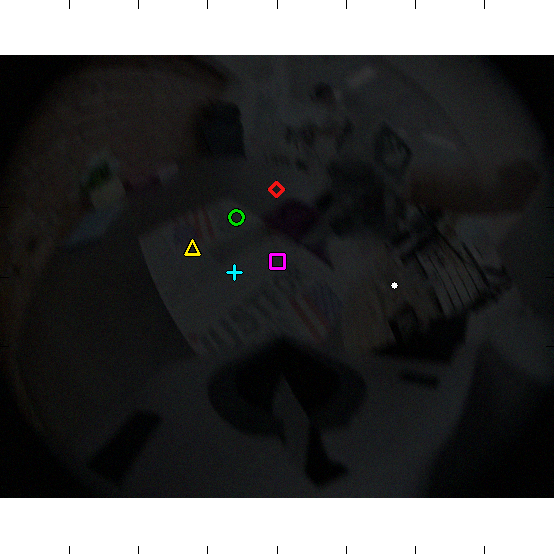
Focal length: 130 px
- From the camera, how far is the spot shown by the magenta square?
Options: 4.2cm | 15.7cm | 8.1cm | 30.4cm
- 15.7cm
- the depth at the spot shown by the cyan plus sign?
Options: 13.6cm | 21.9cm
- 13.6cm
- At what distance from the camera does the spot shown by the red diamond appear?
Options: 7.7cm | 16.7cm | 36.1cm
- 36.1cm
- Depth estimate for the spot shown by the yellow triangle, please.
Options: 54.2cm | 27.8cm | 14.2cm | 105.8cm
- 14.2cm
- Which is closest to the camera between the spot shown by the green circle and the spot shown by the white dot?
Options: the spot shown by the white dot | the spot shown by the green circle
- the spot shown by the green circle
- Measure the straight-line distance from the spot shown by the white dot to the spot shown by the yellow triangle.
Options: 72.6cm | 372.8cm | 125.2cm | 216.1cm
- 216.1cm
